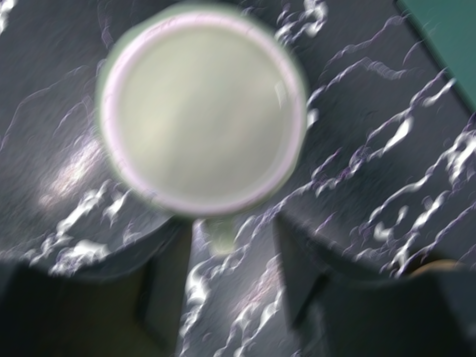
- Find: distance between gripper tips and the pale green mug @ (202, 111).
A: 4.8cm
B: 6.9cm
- B
